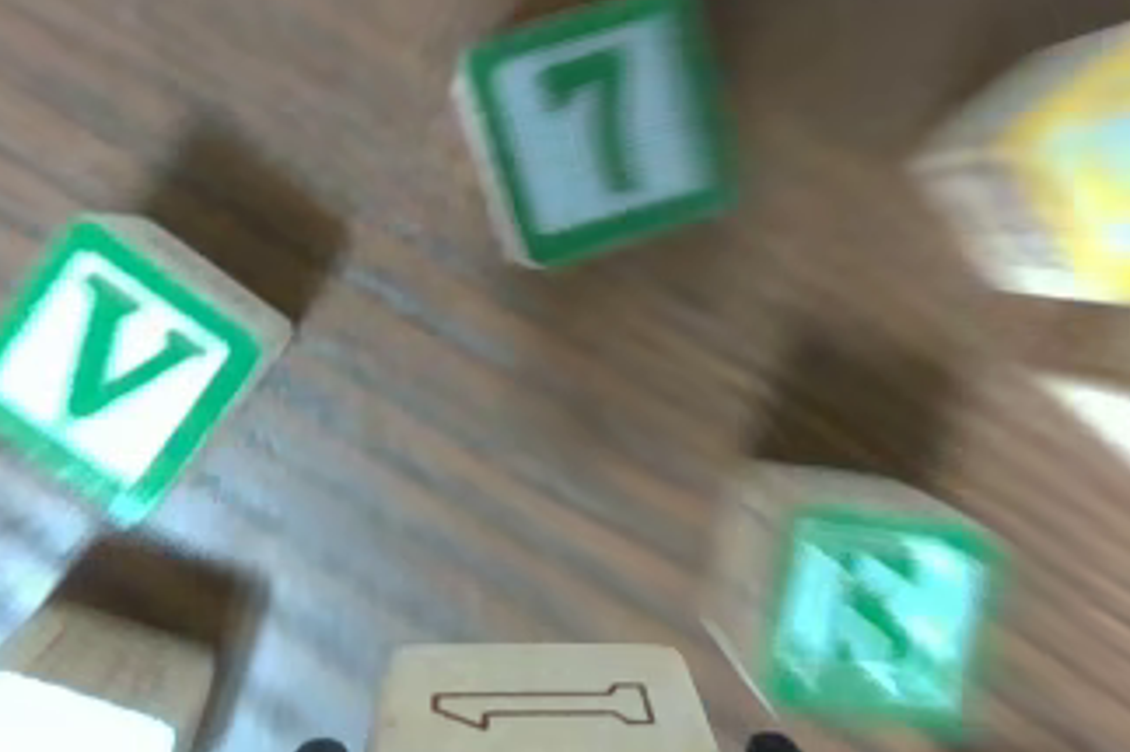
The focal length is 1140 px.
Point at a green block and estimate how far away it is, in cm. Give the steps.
Position in the image: (589, 89)
Edges: (479, 164), (717, 91)
Span in the image = sqrt((717 - 479)**2 + (164 - 91)**2) = 249 px
Physical span ~ 3.2 cm
Distance from the camera = focal length * physical span / span in the image = 1140 * 3.2 / 249 = 14.7 cm
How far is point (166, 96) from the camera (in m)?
0.172
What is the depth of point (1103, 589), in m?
0.195
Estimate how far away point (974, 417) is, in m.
0.189
